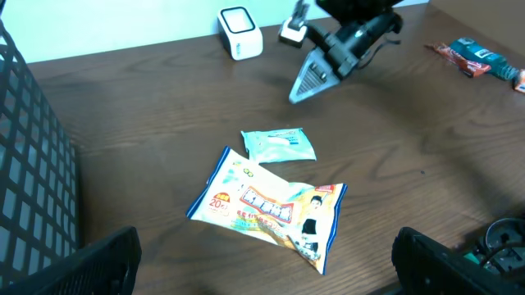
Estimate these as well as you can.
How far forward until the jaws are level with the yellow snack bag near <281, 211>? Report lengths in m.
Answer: 0.257m.
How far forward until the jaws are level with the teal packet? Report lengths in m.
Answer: 0.390m.
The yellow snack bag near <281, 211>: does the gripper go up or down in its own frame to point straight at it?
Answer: Down.
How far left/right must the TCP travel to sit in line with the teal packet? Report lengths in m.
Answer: Right by 0.020m.
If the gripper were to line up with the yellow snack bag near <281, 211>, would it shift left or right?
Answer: Right.
